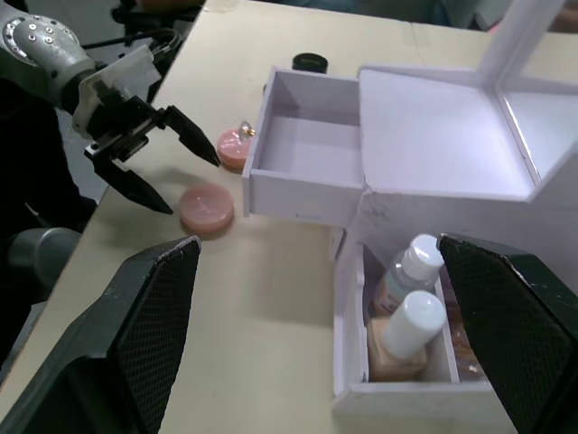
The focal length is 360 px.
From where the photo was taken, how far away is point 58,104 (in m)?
0.313

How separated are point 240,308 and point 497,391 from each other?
0.233 metres

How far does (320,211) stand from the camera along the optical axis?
271 mm

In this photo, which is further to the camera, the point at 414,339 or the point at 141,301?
the point at 414,339

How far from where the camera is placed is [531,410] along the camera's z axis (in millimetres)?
66

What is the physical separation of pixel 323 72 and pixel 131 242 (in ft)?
1.168

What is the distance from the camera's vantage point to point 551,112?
286mm

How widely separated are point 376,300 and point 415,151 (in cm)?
11.0

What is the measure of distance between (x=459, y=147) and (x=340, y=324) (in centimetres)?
16.4

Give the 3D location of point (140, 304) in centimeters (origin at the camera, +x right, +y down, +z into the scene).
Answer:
(-2.7, 1.6, 6.4)

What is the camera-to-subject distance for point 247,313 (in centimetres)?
28.9

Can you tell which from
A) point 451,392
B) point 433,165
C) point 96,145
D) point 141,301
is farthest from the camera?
point 96,145

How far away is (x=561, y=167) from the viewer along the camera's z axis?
210mm

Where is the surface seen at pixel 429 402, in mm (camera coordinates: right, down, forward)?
(84, 112, 211)

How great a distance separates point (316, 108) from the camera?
1.187ft

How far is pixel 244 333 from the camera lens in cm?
27.8

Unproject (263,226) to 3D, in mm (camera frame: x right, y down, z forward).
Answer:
(-25, 10, 347)

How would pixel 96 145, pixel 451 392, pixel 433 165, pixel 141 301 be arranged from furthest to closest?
pixel 96 145 → pixel 433 165 → pixel 451 392 → pixel 141 301

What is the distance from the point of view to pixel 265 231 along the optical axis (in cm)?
34.3

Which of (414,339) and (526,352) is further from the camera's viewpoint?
(414,339)

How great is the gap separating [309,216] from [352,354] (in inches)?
4.09

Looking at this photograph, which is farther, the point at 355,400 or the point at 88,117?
the point at 88,117

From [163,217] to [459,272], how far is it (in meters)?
0.299
